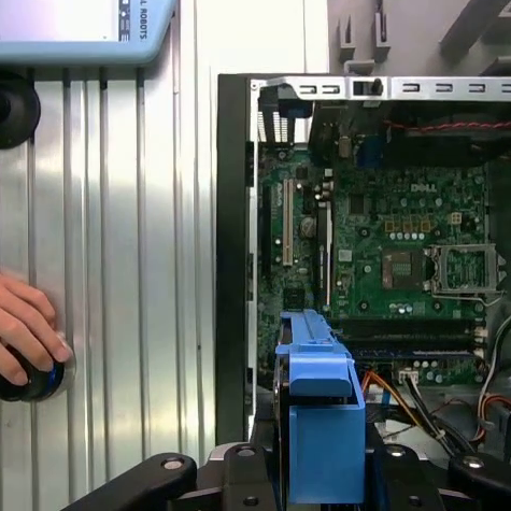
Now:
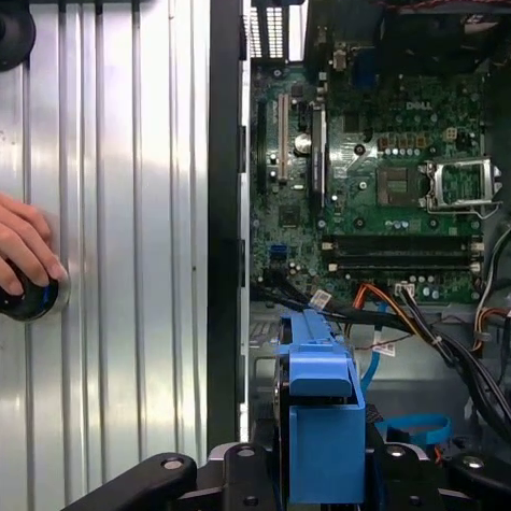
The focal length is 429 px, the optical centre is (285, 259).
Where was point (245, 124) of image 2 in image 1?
[252, 251]
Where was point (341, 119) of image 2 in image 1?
[346, 202]
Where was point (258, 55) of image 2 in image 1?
[263, 140]
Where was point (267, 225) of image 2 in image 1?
[272, 308]
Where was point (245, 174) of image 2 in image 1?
[252, 302]
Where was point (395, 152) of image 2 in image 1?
[399, 236]
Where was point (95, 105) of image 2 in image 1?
[99, 183]
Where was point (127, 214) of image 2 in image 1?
[132, 292]
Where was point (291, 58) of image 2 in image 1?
[295, 141]
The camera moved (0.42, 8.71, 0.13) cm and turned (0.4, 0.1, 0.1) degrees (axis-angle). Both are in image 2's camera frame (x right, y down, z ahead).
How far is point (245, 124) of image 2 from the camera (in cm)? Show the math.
Match in image 1: (252, 251)
Lens distortion: small
Corrected for the turn = (252, 251) rotated by (-0.4, -0.1, -0.1) degrees = (251, 254)
Parallax in y = 254 - 124 = 130 px
Pixels from centre = 254 - 259 = -5 px
Depth = (focal length * move down - pixels from centre * move ahead) / parallax = (429 * 8.71 - (-5) * 0.13) / 130 = (3736.59 - (-0.65)) / 130 = 3737.24 / 130 = 28.7 cm
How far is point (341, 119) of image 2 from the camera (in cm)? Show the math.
Match in image 1: (346, 202)
Lens distortion: small
Corrected for the turn = (346, 202) rotated by (-0.4, -0.1, -0.1) degrees = (345, 205)
Parallax in y = 205 - 119 = 86 px
Pixels from centre = 205 - 259 = -54 px
Depth = (focal length * move down - pixels from centre * move ahead) / parallax = (429 * 8.71 - (-54) * 0.13) / 86 = (3736.59 - (-7.02)) / 86 = 3743.61 / 86 = 43.5 cm
